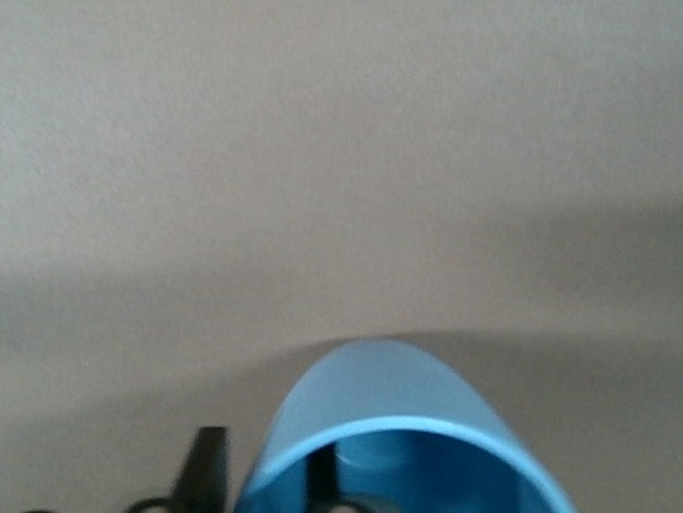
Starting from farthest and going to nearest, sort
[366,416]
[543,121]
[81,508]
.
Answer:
1. [81,508]
2. [543,121]
3. [366,416]

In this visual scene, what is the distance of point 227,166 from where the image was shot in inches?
8.95

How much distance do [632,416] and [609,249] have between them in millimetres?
60

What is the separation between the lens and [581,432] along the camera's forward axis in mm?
234

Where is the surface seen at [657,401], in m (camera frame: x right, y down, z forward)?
(0.111, 0.051, 0.231)

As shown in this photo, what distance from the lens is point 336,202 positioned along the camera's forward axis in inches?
8.95

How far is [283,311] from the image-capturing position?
0.764ft

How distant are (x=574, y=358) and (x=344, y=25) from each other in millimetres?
141

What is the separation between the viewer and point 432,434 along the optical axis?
0.746 ft

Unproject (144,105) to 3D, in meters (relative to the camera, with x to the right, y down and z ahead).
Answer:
(-0.071, -0.054, 0.225)

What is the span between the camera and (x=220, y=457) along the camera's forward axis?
0.497 feet

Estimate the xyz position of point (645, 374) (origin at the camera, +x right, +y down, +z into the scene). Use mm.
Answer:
(106, 41, 230)

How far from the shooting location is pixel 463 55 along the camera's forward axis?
8.64 inches

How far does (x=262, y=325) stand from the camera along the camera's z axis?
234mm

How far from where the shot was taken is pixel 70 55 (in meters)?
0.224

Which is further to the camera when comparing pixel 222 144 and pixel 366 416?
pixel 222 144

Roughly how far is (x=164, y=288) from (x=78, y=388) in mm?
52

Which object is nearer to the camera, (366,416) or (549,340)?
(366,416)

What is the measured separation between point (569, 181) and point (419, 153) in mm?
52

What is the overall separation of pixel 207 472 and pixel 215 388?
0.332ft

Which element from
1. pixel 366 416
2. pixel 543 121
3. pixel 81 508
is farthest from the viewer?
pixel 81 508

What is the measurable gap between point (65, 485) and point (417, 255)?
6.40 inches

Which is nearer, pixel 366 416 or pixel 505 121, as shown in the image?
pixel 366 416
